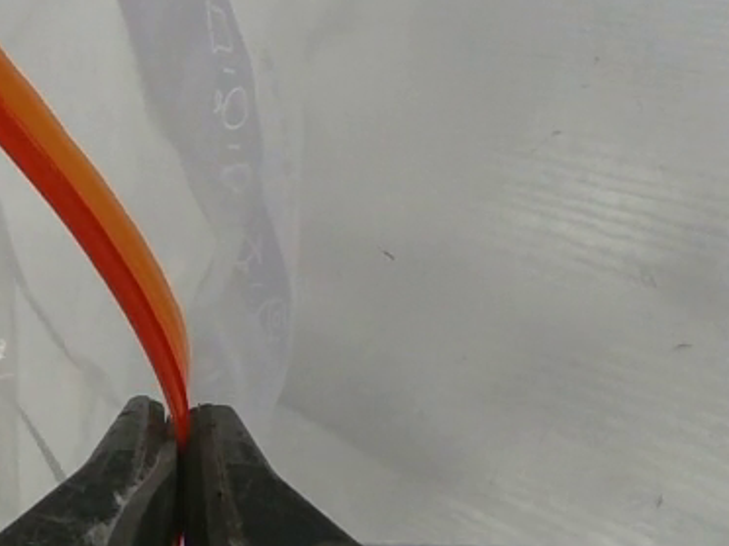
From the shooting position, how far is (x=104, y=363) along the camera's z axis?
410 millimetres

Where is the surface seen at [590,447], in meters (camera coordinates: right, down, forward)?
(0.070, 0.056, 0.285)

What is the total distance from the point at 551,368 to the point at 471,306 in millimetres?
36

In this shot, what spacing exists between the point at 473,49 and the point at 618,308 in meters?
0.109

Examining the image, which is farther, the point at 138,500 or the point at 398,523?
the point at 398,523

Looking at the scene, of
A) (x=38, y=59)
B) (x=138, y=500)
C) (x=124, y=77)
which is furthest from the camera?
(x=38, y=59)

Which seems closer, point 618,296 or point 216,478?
point 216,478

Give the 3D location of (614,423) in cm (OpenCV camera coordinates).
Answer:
(7.6, 4.8, 28.2)

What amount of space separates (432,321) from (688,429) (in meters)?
0.092

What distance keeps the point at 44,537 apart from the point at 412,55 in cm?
28.9

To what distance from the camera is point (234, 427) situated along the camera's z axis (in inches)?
4.78

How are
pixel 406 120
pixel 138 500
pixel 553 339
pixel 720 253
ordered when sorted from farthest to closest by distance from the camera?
pixel 406 120 → pixel 553 339 → pixel 720 253 → pixel 138 500

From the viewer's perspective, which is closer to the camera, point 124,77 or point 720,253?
point 720,253

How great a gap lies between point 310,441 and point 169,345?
224 mm

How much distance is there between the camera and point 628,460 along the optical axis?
27.8 cm

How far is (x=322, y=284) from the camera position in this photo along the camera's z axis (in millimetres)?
351

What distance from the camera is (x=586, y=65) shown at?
302 millimetres

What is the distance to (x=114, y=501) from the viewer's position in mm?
89

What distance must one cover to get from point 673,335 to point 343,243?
0.127m

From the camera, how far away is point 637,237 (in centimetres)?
28.6

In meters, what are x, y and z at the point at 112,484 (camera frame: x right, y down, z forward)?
(-0.029, 0.025, 0.094)

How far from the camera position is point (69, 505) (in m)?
0.087

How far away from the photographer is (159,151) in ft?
1.348
